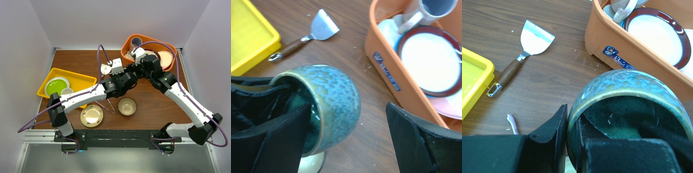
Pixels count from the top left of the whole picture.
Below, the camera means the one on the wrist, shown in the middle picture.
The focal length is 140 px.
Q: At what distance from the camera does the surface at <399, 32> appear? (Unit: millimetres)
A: 413 millimetres
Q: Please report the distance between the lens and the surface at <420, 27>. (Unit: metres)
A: 0.388 metres
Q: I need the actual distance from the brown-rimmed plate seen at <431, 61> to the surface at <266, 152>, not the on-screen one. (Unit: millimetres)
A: 423 millimetres
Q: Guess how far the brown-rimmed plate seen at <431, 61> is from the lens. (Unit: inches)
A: 15.1 inches
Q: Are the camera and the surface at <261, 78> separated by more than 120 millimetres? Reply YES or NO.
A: YES
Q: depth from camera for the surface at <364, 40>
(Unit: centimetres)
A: 47.8 centimetres
